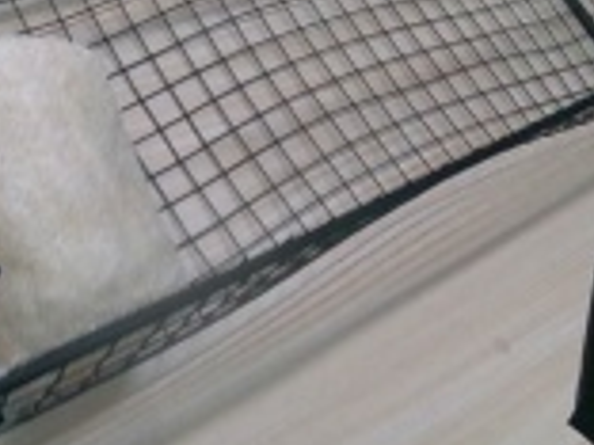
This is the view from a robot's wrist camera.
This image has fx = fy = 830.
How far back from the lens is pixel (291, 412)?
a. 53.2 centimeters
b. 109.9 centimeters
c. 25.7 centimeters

c. 25.7 centimeters

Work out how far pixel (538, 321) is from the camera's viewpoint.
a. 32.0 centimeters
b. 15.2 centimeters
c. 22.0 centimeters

a. 32.0 centimeters

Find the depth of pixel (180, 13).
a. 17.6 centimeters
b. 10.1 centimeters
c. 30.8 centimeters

c. 30.8 centimeters

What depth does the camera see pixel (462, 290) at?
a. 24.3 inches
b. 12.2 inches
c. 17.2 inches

b. 12.2 inches

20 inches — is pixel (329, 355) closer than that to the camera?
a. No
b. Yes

b. Yes

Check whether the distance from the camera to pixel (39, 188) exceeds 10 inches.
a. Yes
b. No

b. No

